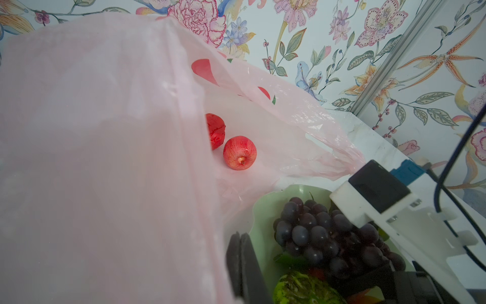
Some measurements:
Hey, is the red apple within 99 millimeters of your fingertips right now? Reply YES or NO.

NO

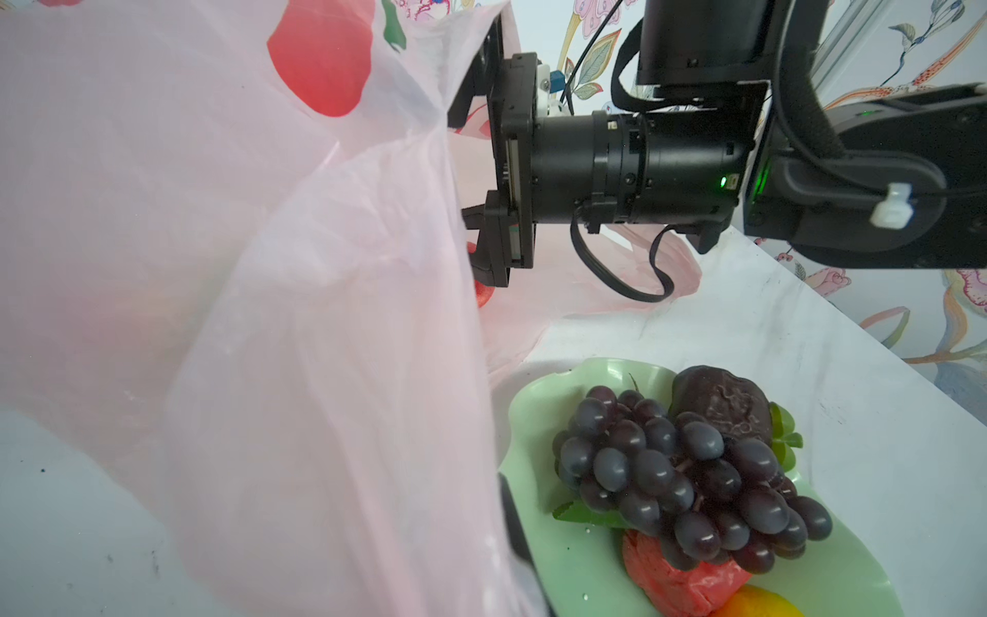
Hey, is the pale green scalloped plate at pixel <576, 576> within 110 millimeters of your fingertips right now? Reply YES or NO.

NO

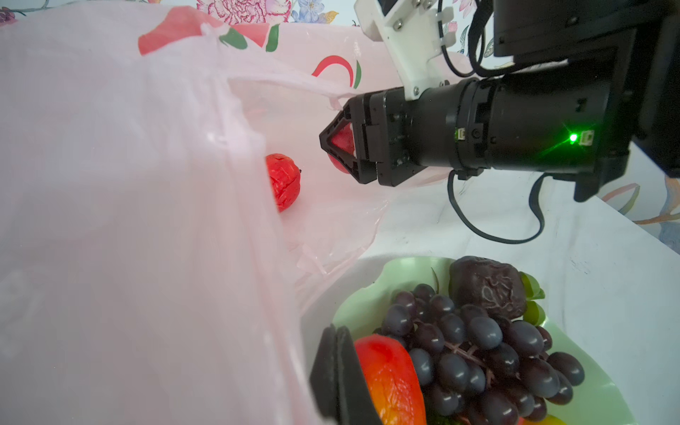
Hey, is the pale green scalloped plate at pixel <603, 401> within 500 millimeters of your fingertips right now? Reply YES or NO.

YES

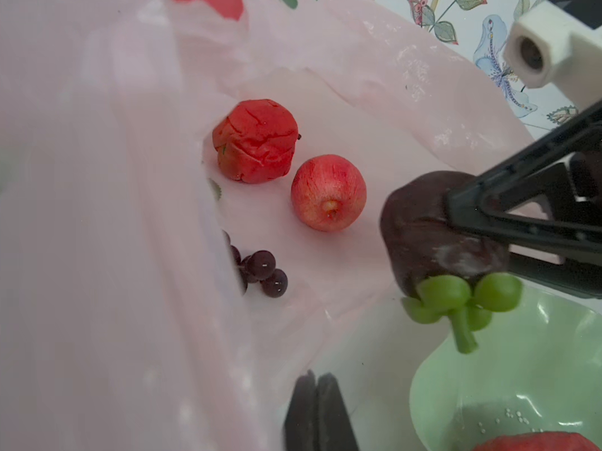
Hey, is the round dark maroon fruit at pixel <422, 226> within 50 millimeters of your fingertips right now? Reply YES or NO.

NO

